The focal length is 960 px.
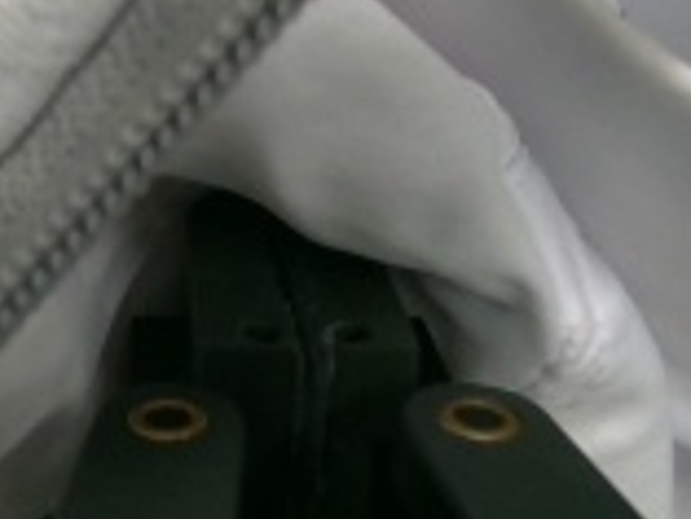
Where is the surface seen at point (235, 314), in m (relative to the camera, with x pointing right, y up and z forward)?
(-0.010, -0.005, 0.084)

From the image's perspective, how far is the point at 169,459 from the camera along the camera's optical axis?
0.069 meters

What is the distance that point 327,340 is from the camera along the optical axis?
83mm

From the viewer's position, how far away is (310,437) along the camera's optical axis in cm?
8.4

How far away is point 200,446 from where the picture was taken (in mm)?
71

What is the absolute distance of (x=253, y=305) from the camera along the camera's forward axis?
85mm

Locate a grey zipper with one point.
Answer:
[116,160]

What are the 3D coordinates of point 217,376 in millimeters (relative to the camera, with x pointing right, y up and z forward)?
(-11, -10, 81)

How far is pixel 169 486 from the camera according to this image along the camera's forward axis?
0.067m

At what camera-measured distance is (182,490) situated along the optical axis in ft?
0.218

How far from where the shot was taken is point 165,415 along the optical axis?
0.074 m
